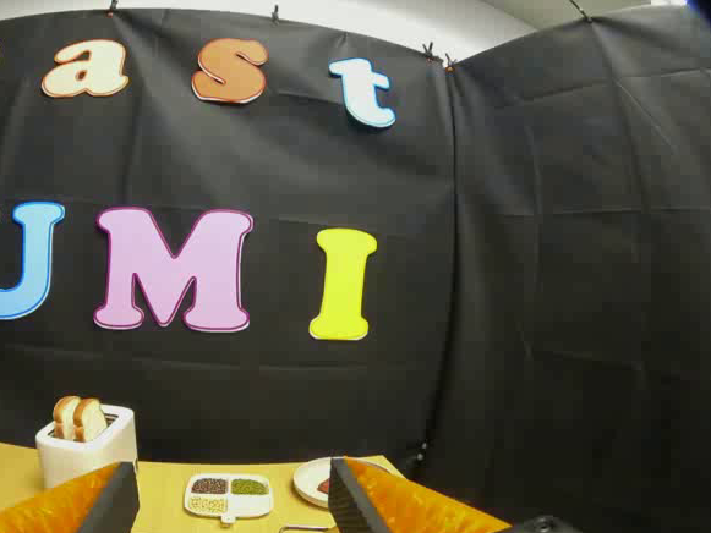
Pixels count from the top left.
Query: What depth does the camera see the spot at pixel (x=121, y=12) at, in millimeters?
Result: approx. 801 millimeters
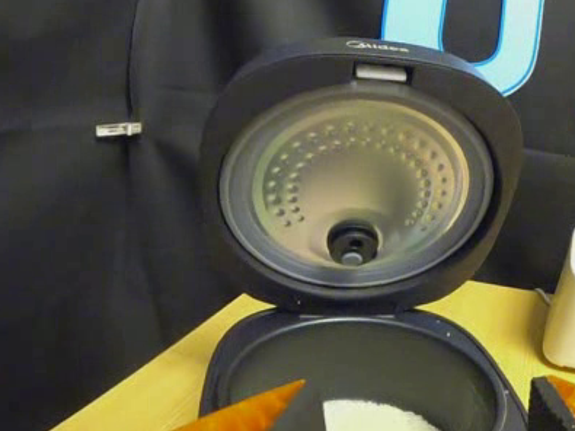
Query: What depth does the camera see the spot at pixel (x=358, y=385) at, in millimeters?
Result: approx. 426 millimeters
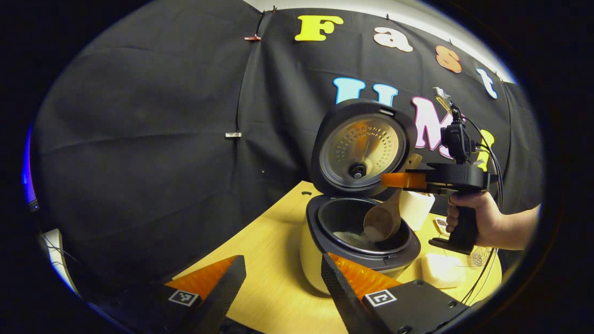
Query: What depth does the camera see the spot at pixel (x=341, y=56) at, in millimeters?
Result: approx. 749 millimeters
